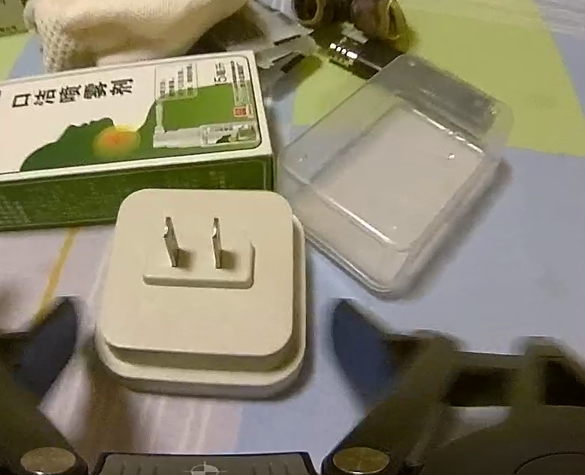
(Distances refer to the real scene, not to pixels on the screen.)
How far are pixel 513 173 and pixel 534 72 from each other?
7.5cm

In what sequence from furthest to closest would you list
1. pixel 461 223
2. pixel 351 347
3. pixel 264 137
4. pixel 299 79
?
pixel 299 79 → pixel 461 223 → pixel 264 137 → pixel 351 347

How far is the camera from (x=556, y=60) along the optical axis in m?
0.261

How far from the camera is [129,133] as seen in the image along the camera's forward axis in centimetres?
17.9

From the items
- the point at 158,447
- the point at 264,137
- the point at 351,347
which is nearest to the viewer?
the point at 351,347

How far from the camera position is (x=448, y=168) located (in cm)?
21.7

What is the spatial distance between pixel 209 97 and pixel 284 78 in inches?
2.47

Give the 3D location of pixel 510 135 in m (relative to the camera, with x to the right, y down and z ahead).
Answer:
(0.102, -0.044, 0.229)

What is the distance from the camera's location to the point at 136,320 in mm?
134

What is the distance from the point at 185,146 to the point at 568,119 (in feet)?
0.618

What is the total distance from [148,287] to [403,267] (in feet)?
0.313

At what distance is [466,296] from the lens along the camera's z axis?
18.8cm

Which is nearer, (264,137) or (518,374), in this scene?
(518,374)

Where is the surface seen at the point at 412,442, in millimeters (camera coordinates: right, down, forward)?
(17, 28, 69)

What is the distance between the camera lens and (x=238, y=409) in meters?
0.164

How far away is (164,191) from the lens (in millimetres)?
169

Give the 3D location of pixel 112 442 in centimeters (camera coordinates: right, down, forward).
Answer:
(-5.4, 6.7, 15.4)

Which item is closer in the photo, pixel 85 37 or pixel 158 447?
pixel 158 447

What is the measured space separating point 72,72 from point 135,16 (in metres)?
0.034

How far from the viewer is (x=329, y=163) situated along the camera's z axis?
215 millimetres

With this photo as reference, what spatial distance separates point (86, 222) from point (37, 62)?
11.3 centimetres

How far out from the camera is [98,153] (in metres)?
0.174

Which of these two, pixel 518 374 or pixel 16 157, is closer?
pixel 518 374
